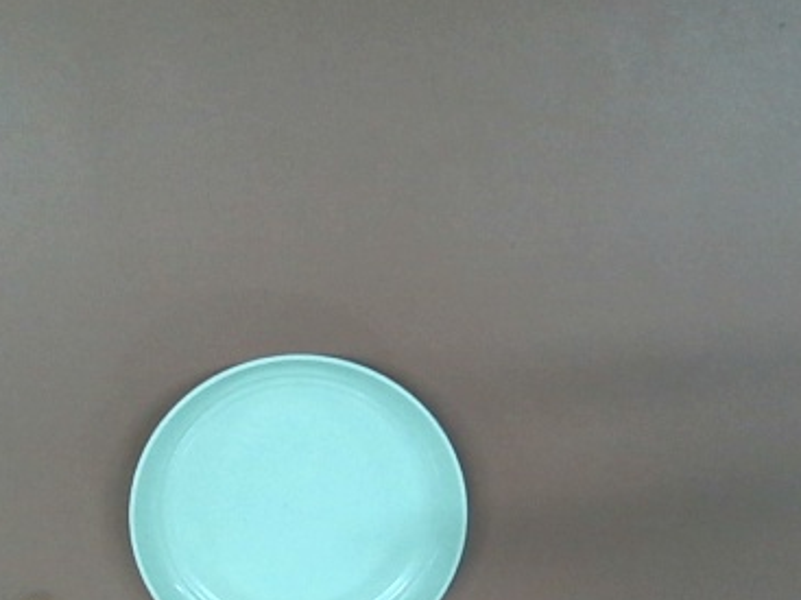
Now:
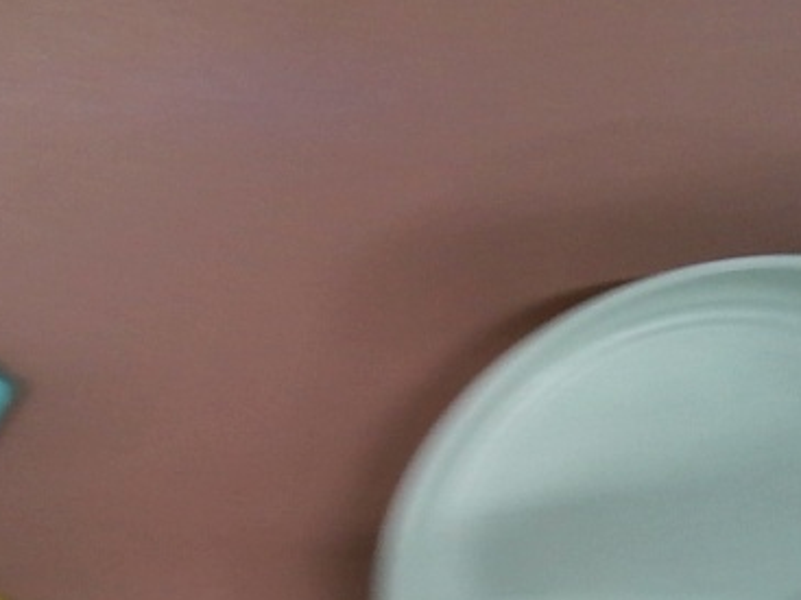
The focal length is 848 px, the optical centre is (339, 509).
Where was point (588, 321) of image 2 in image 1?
[229, 378]
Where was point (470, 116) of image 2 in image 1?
[182, 279]
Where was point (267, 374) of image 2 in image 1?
[80, 393]
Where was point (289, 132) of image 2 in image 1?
[95, 278]
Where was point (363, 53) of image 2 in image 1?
[131, 247]
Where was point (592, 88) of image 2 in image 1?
[238, 272]
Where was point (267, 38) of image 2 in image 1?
[86, 236]
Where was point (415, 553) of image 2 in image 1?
[150, 489]
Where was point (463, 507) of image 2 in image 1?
[179, 469]
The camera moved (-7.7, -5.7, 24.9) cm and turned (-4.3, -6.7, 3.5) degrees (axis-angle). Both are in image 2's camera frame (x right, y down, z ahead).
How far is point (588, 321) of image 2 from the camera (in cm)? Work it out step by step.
Same point in image 1: (229, 378)
Lens distortion: small
With the camera's turn undone = (229, 378) rotated by (4.3, 6.7, -3.5) degrees = (318, 317)
Shift in x = 318 - 588 = -270 px
Pixels from centre = 318 - 339 = -21 px
Depth = (focal length * move right - pixels from centre * move ahead) / shift = (848 * (-7.7) - (-21) * 24.9) / (-270) = (-6529.6 - (-522.9)) / (-270) = -6006.7 / (-270) = 22.2 cm
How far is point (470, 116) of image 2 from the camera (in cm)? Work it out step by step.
Same point in image 1: (182, 279)
Lens distortion: small
With the camera's turn undone = (182, 279) rotated by (4.3, 6.7, -3.5) degrees = (265, 221)
Shift in x = 265 - 470 = -205 px
Pixels from centre = 265 - 339 = -74 px
Depth = (focal length * move right - pixels from centre * move ahead) / shift = (848 * (-7.7) - (-74) * 24.9) / (-205) = (-6529.6 - (-1842.6)) / (-205) = -4687 / (-205) = 22.9 cm
